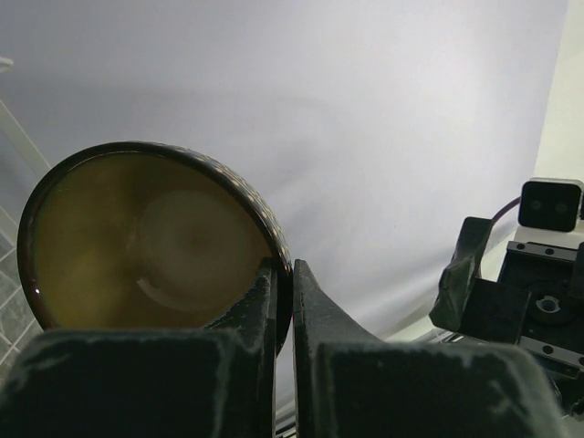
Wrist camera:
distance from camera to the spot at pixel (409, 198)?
0.640 meters
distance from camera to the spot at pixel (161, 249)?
0.186 meters
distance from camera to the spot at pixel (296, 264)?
0.135 meters
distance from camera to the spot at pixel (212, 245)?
0.179 meters
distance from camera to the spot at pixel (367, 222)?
0.623 meters
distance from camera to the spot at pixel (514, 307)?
0.262 meters
